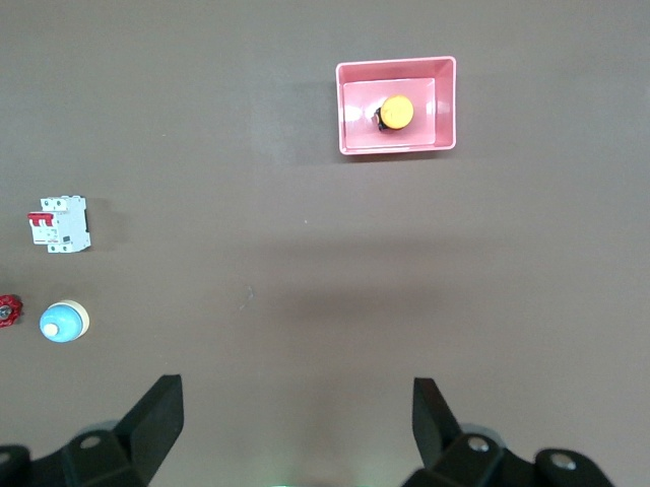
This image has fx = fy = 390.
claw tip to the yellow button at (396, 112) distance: 38.6 cm
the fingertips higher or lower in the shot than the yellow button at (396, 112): lower
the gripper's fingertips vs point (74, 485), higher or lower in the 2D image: higher
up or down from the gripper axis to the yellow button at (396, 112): up
